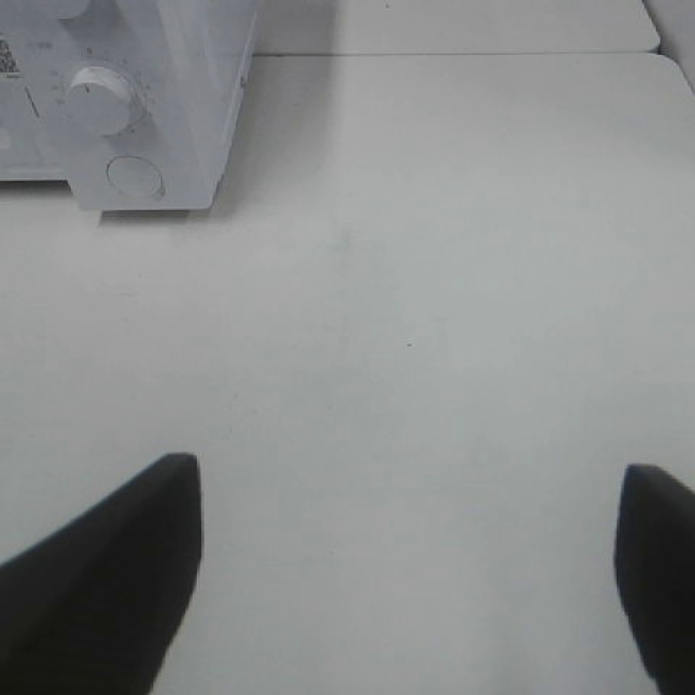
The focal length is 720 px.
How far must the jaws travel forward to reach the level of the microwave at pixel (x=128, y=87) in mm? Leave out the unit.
351
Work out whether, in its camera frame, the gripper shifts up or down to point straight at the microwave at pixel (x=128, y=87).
up
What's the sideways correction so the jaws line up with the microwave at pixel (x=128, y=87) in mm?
left: 163
